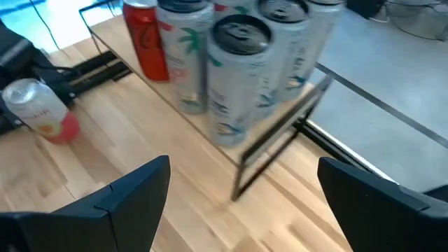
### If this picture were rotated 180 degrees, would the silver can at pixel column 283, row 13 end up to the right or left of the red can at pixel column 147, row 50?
Left.

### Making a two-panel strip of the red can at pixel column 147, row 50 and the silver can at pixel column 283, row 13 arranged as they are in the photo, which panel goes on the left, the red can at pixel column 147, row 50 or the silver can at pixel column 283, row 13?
The red can.

